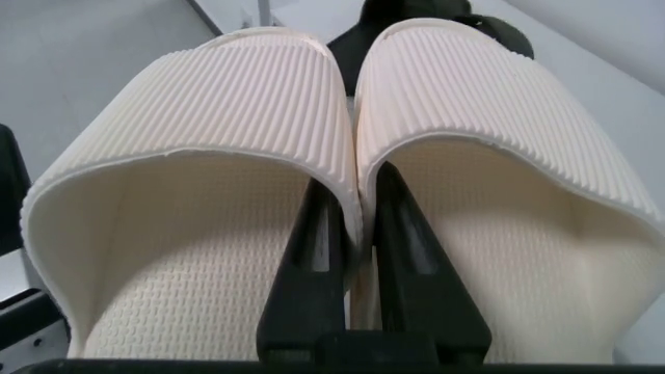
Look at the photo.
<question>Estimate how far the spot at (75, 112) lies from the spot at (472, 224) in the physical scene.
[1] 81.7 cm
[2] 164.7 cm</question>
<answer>[2] 164.7 cm</answer>
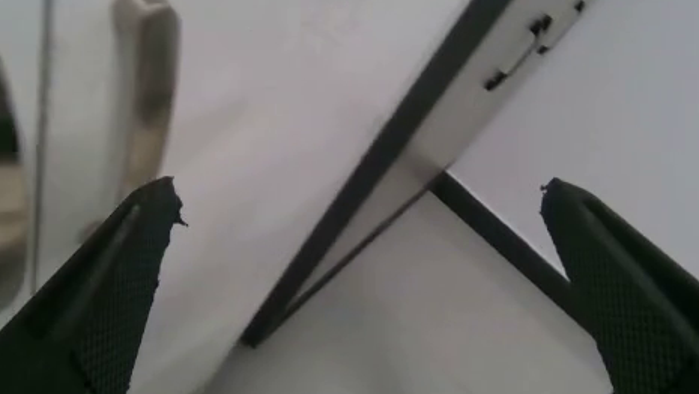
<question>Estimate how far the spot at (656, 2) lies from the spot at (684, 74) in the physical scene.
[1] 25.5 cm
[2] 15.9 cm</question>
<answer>[2] 15.9 cm</answer>
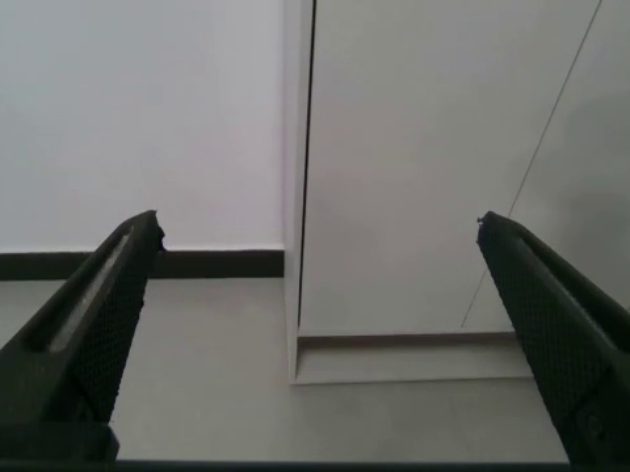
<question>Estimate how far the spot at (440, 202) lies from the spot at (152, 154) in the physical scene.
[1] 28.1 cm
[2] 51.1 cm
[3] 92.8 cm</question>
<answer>[2] 51.1 cm</answer>
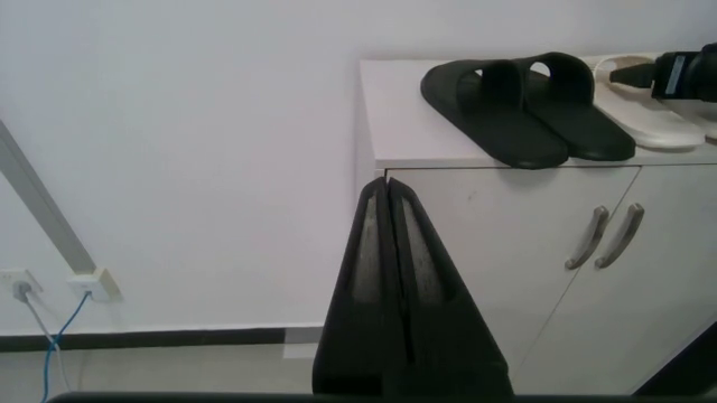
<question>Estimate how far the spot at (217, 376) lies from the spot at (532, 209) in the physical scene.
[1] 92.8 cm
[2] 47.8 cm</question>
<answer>[1] 92.8 cm</answer>
